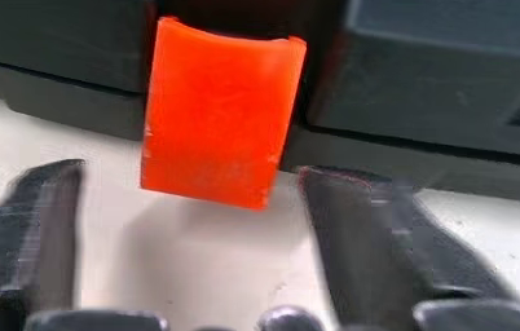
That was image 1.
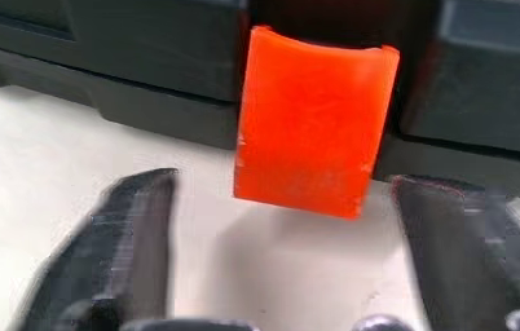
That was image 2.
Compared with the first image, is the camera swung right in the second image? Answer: no
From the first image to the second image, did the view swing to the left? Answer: yes
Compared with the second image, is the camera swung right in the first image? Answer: yes
